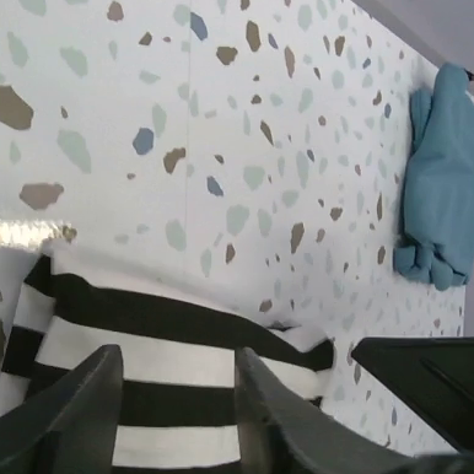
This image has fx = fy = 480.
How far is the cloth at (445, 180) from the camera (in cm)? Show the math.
True size ≈ 22.3 cm
Opposite edges: (435, 285), (458, 66)
Size in the image = √((458 - 435)² + (285 - 66)²) = 220 px
Depth = focal length × true size / size in the image = 480 × 22.3 / 220 = 48.7 cm
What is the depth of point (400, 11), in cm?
46.7
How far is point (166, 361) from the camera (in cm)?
22.7
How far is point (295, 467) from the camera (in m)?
0.063
